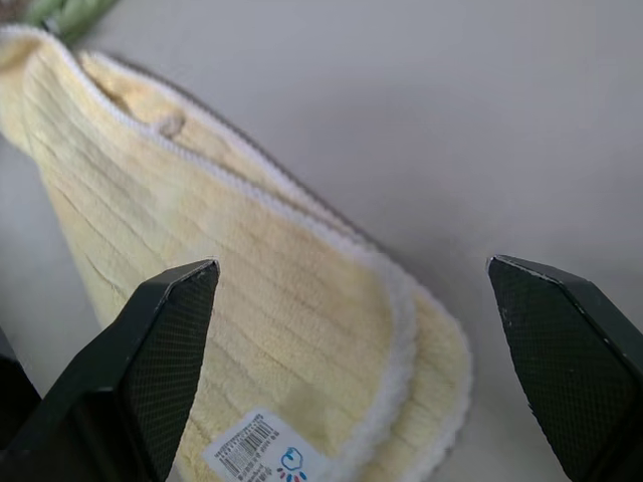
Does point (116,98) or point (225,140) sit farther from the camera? point (116,98)
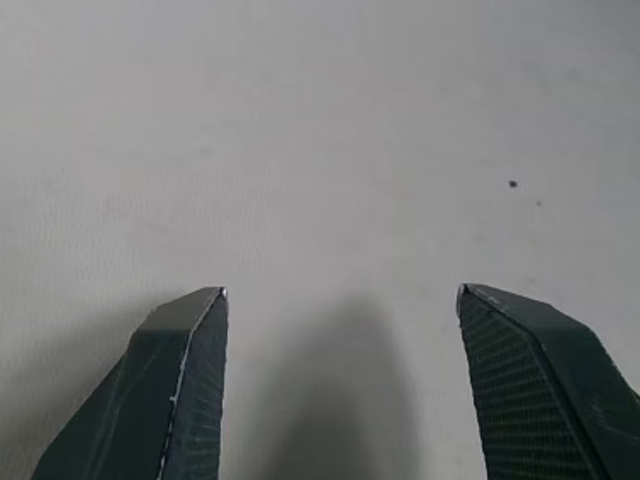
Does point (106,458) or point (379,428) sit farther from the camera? point (379,428)
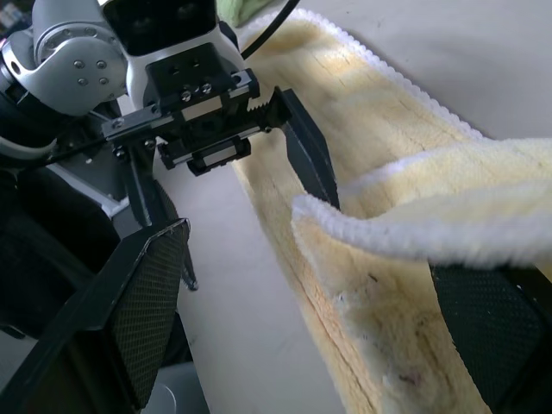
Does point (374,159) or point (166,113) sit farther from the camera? point (374,159)
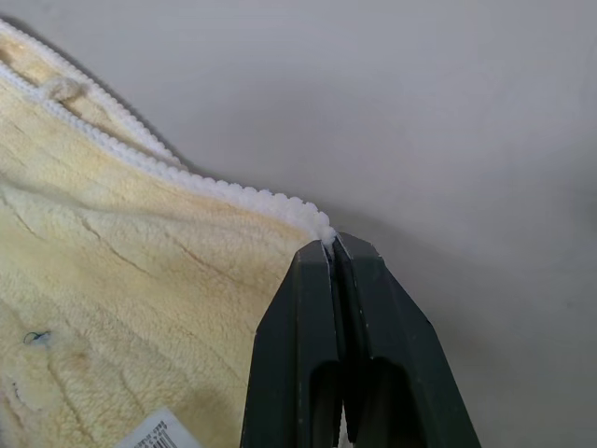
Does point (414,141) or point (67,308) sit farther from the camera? point (414,141)
